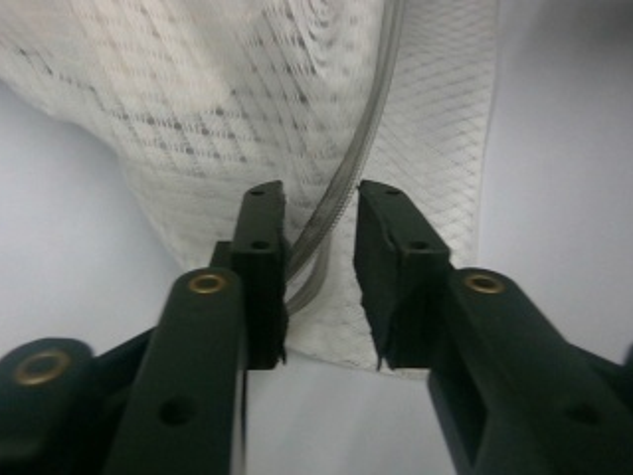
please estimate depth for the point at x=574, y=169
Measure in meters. 0.190 meters
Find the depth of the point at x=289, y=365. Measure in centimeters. 15.2 centimeters
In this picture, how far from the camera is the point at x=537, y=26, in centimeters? 21.7 centimeters
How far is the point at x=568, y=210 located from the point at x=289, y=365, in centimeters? 13.1 centimeters
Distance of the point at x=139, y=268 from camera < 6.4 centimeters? no
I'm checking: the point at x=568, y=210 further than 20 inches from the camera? no
